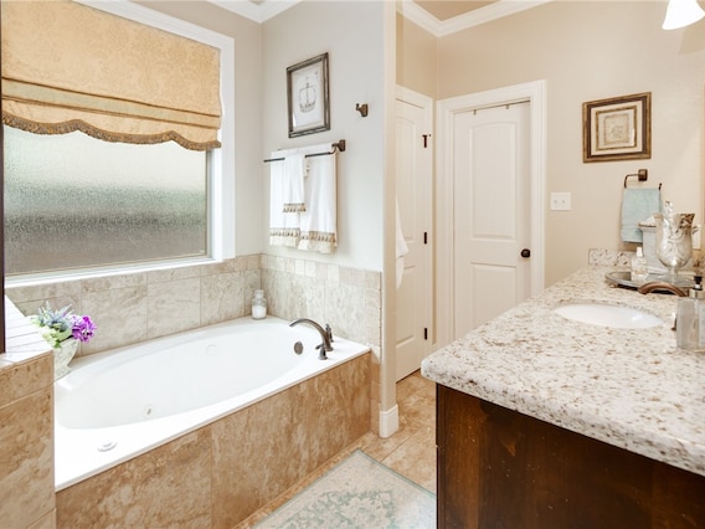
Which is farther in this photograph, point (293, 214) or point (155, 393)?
point (293, 214)

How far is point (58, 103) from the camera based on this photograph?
77.7 inches

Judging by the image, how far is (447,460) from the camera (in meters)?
0.84

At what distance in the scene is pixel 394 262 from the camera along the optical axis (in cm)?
234

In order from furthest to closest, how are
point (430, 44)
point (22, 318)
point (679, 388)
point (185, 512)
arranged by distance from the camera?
point (430, 44), point (185, 512), point (22, 318), point (679, 388)

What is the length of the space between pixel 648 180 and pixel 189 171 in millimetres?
2794

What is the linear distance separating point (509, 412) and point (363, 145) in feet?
6.03

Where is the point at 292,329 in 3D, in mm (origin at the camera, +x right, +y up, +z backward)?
(-384, -413, -2587)

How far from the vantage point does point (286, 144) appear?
9.02ft

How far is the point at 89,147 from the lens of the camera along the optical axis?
7.22 feet

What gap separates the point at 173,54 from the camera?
94.3 inches

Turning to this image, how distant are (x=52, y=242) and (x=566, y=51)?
3252 mm

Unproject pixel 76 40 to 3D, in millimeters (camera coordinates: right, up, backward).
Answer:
(-1392, 1129, -2014)

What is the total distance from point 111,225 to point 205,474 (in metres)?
1.54

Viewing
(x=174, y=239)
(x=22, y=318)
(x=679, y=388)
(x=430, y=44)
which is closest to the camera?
(x=679, y=388)

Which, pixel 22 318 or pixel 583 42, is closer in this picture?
pixel 22 318

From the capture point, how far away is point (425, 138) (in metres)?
3.21

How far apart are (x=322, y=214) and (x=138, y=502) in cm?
166

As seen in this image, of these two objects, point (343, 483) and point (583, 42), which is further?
point (583, 42)

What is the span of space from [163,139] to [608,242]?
9.13ft

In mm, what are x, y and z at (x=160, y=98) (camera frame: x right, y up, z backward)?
(-1123, 969, -2356)

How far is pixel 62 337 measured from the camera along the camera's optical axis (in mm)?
1812

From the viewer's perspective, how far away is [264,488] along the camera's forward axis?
5.77 feet
